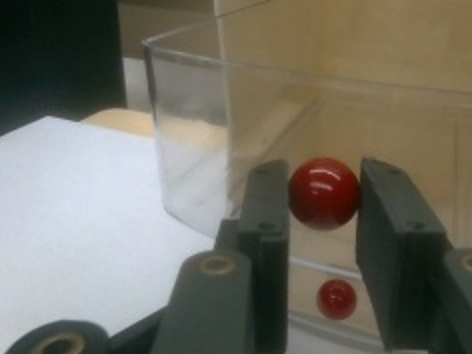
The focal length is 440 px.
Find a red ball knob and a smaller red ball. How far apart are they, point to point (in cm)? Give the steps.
Red ball knob: at (323, 193), depth ≈ 10.2 cm
Smaller red ball: at (337, 299), depth ≈ 18.3 cm
Offset across the image ≈ 5.1 cm
Depth offset = 18.3 - 10.2 = 8.1 cm
Straight-line distance = sqrt(offset across the image^2 + depth offset^2) = sqrt(5.1^2 + 8.1^2) = 9.6 cm
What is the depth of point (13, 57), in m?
1.01
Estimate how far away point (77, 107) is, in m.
1.19
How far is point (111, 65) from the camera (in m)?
1.24
